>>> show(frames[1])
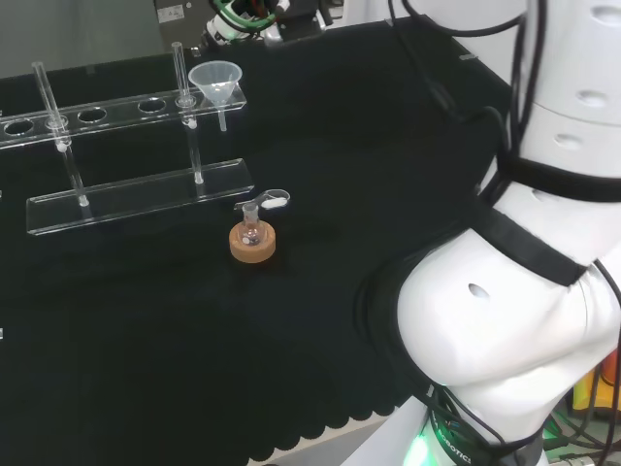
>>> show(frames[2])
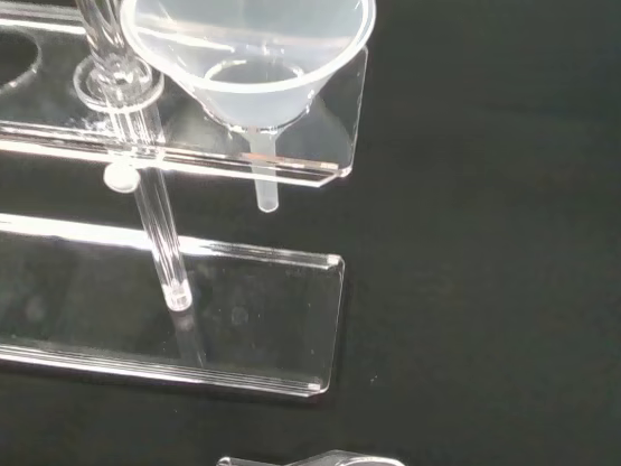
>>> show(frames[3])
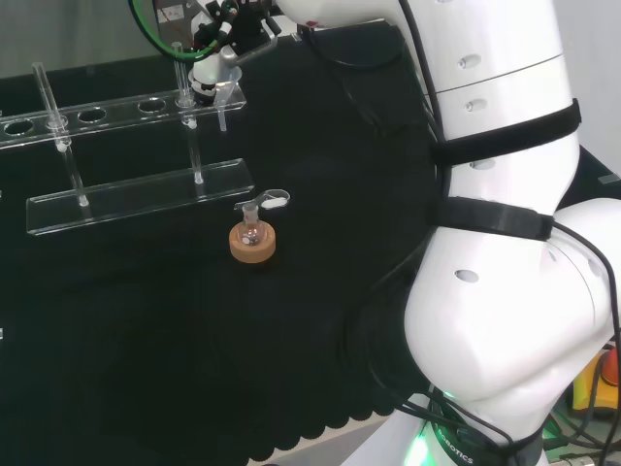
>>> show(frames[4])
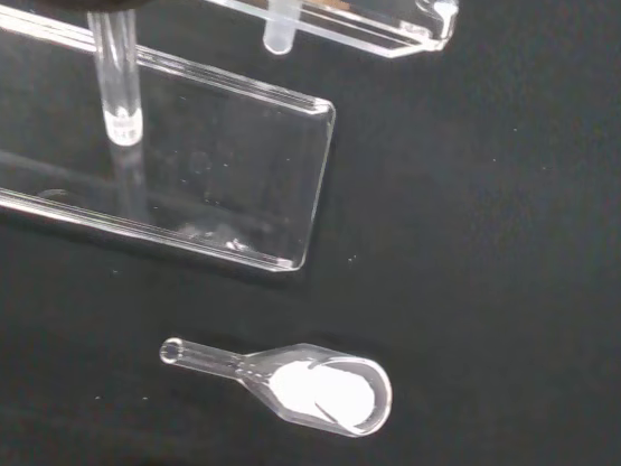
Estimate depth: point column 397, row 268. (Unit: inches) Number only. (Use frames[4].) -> 13.9
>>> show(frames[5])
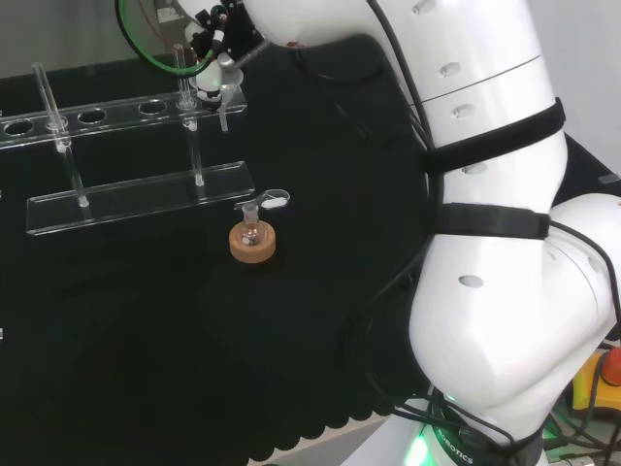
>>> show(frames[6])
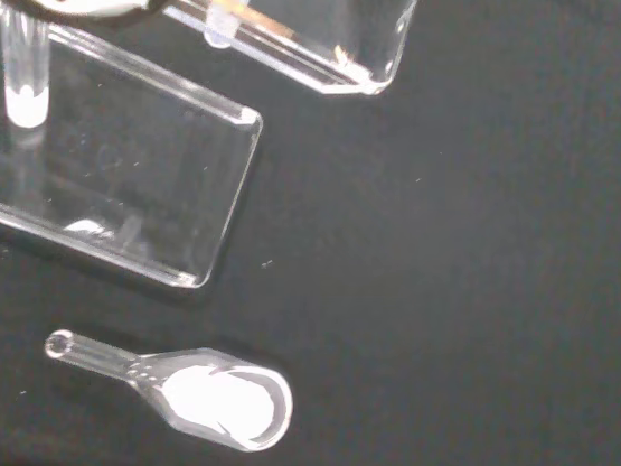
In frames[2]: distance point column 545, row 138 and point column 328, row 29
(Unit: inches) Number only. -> 12.6
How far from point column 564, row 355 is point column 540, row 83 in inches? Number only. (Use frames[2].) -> 9.9
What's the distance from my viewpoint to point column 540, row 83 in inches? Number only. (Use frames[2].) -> 22.3
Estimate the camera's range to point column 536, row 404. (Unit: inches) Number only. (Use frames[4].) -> 13.6
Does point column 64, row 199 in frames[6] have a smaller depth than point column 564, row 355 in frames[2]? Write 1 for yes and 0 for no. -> 1
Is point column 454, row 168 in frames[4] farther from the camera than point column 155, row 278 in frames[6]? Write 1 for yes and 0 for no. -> 1
